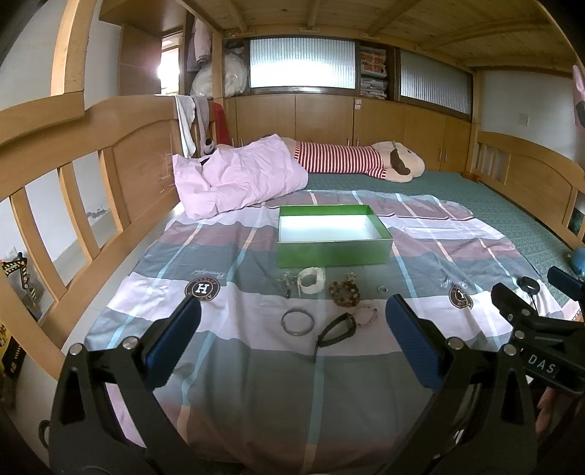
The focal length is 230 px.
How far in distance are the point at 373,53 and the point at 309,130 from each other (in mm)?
904

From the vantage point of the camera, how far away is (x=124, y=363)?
51mm

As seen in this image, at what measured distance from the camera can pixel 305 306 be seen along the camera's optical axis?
41.9 cm

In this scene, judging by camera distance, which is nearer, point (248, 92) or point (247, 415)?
point (247, 415)

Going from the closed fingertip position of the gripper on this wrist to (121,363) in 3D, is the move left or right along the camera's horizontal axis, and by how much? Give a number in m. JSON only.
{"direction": "left", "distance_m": 0.059}

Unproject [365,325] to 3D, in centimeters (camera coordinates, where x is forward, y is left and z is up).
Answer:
(37.4, -13.3, -17.1)

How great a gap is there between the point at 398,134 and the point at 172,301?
158.4 centimetres

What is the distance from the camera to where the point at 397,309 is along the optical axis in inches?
3.73

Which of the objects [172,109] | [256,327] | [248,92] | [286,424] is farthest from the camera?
[248,92]

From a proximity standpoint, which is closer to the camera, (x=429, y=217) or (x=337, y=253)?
(x=337, y=253)

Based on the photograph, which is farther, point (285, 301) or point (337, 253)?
point (337, 253)

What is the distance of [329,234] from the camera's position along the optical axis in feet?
2.132

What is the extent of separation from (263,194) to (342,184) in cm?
44.3

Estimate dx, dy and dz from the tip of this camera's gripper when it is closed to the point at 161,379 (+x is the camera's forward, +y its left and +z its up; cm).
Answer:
(-6.8, 5.1, -2.3)

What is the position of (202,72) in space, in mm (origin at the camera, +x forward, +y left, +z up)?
(1106, 591, 1045)

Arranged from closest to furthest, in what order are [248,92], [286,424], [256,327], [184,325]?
[184,325]
[286,424]
[256,327]
[248,92]

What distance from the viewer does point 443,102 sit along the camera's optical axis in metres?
1.207

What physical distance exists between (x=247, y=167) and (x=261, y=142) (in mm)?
201

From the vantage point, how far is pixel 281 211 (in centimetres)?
65.9

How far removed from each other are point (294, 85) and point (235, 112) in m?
0.427

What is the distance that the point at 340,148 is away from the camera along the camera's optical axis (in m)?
1.232

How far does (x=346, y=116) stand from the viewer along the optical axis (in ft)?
4.241

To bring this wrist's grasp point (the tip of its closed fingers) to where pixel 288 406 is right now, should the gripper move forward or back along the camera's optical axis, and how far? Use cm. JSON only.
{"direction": "forward", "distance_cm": 11.5}

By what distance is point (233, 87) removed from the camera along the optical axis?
1.175 meters

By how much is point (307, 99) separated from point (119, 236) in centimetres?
127.7

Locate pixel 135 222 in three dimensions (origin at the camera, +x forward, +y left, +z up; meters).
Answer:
(0.537, 0.457, 0.028)

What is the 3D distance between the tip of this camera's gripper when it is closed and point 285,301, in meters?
0.319
